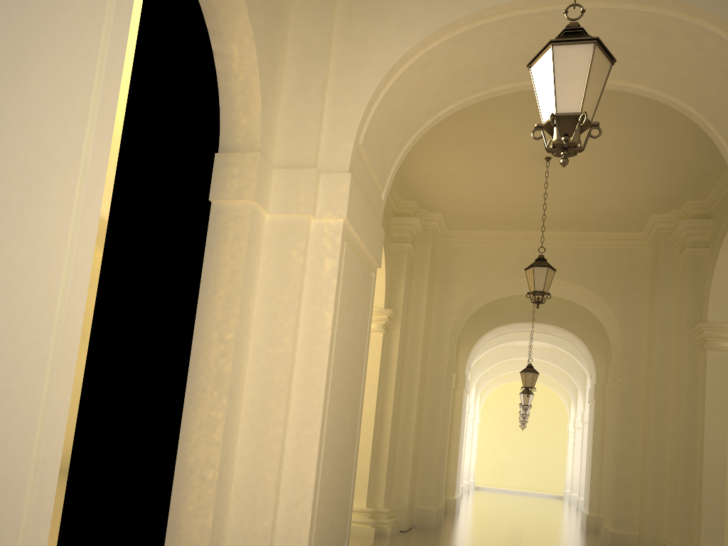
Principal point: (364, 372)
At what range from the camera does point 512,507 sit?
22824 mm

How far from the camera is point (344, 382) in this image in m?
5.96

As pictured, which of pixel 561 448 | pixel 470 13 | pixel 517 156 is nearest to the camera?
pixel 470 13

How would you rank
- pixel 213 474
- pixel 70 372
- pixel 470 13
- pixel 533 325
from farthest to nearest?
pixel 533 325 → pixel 470 13 → pixel 213 474 → pixel 70 372

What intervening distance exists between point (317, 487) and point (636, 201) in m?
9.21

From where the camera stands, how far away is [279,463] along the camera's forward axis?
5286 mm

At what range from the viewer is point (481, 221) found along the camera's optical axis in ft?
43.5

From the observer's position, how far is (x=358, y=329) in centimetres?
634

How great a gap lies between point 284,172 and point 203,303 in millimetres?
1418

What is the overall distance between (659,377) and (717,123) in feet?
21.6

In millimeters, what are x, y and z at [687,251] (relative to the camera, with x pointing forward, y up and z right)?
(11200, 2177, 5813)

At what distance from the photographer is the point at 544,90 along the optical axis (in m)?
3.63

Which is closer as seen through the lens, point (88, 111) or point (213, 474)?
point (88, 111)

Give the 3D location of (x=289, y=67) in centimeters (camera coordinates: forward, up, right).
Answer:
(582, 285, -69)

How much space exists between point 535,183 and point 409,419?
5.12m

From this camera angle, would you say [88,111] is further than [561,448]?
No

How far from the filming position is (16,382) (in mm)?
2104

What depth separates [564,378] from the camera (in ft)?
98.0

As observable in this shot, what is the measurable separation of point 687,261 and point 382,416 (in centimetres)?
627

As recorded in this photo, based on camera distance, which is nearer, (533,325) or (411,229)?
(411,229)

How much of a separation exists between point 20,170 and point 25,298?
1.38 ft

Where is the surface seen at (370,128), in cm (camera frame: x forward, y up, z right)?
(594, 233, 6)

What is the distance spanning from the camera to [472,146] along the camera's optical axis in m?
10.1
